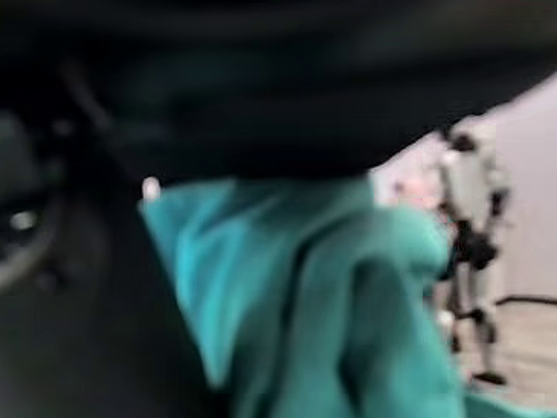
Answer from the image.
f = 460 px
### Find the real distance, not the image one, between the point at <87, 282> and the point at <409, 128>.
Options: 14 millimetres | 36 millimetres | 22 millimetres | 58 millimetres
58 millimetres

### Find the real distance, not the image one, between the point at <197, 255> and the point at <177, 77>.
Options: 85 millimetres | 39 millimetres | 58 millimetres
39 millimetres

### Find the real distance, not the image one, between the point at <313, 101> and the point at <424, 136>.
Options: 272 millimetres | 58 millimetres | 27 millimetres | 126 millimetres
27 millimetres

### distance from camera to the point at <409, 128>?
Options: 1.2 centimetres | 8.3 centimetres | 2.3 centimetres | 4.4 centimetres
8.3 centimetres

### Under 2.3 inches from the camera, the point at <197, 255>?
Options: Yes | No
No

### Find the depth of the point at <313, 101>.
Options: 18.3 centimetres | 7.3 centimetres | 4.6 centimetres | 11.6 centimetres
7.3 centimetres

